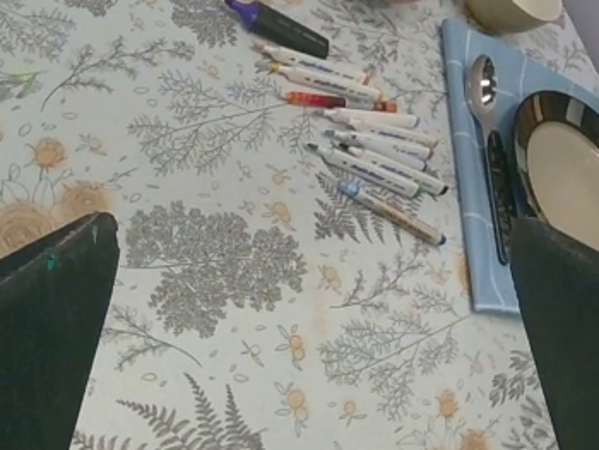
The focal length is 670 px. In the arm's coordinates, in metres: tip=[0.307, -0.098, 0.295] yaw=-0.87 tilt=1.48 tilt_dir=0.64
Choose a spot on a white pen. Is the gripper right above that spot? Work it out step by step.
White pen: pixel (334, 158)
Where the gripper would land: (23, 426)
Error right in the image ~ 0.186 m
Error up in the image ~ 0.222 m
Image right, in the arm's axes = (cos(yaw), sin(yaw)) = (cos(-0.87), sin(-0.87)) = (0.645, -0.764)
Image up, in the arm's axes = (-sin(yaw), cos(yaw)) = (0.764, 0.645)
Move = error right * image right + error up * image up = 0.186 * (0.645, -0.764) + 0.222 * (0.764, 0.645) = (0.290, 0.001) m
New position = tip + move = (0.307, -0.098) + (0.290, 0.001) = (0.597, -0.097) m
Length of the move = sqrt(0.290**2 + 0.001**2) = 0.290 m
Lined up (within 0.02 m)? 0.290 >= 0.02, so no
